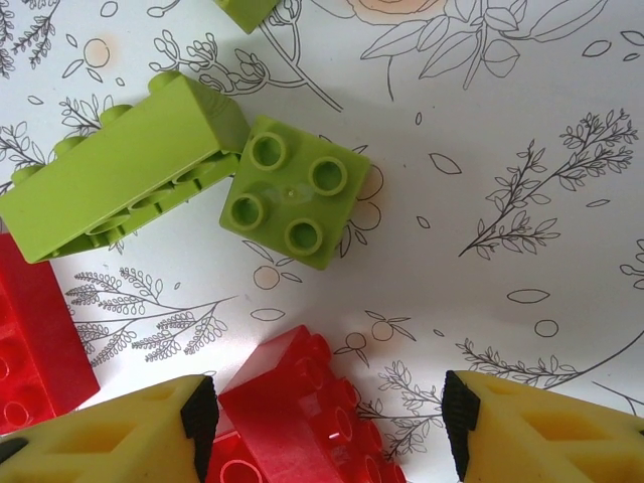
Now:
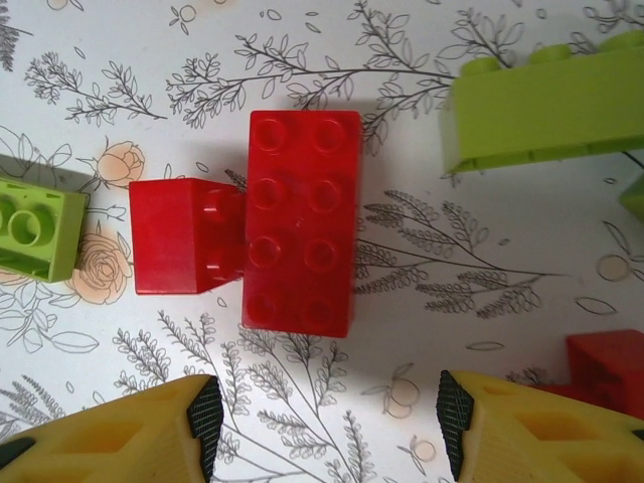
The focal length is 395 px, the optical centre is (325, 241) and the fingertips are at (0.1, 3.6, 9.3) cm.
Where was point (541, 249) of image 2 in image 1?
[207, 281]
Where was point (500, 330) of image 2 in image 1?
[207, 360]
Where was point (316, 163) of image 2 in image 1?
out of view
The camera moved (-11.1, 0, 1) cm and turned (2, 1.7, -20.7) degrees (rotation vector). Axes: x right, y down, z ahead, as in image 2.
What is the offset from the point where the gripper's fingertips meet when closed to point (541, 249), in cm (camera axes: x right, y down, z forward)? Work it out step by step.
In image 1: (207, 281)
Lens distortion: small
With the camera's turn undone = (207, 281) rotated by (-2, -1.7, 20.7) degrees = (185, 248)
Shift in x = 185 - 541 = -356 px
Pixels from centre = 185 - 325 = -140 px
Depth = (focal length * move right - pixels from centre * move ahead) / shift = (395 * (-11.1) - (-140) * 1) / (-356) = (-4384.5 - (-140)) / (-356) = -4244.5 / (-356) = 11.9 cm
Right of the camera = (x - centre x) * depth / focal length = (541 - 325) * 11.9 / 395 = 6.5 cm
Down from the camera = (y - centre y) * depth / focal length = (249 - 241) * 11.9 / 395 = 0.2 cm
From the fingertips = (right, down, depth) - fingertips = (6.5, 0.2, 11.9) - (0.1, 3.6, 9.3) = (6.4, -3.4, 2.6) cm
If I closed now, would that point be between the fingertips? no
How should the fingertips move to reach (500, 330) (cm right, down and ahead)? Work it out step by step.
In image 1: (207, 360)
Lens distortion: small
With the camera's turn undone = (207, 360) rotated by (-2, -1.7, 20.7) degrees = (155, 324)
Shift in x = 155 - 500 = -345 px
Pixels from centre = 155 - 325 = -170 px
Depth = (focal length * move right - pixels from centre * move ahead) / shift = (395 * (-11.1) - (-170) * 1) / (-345) = (-4384.5 - (-170)) / (-345) = -4214.5 / (-345) = 12.2 cm
Right of the camera = (x - centre x) * depth / focal length = (500 - 325) * 12.2 / 395 = 5.4 cm
Down from the camera = (y - centre y) * depth / focal length = (330 - 241) * 12.2 / 395 = 2.7 cm
From the fingertips = (right, down, depth) - fingertips = (5.4, 2.7, 12.2) - (0.1, 3.6, 9.3) = (5.3, -0.9, 2.9) cm
If I closed now, would that point be between the fingertips? no
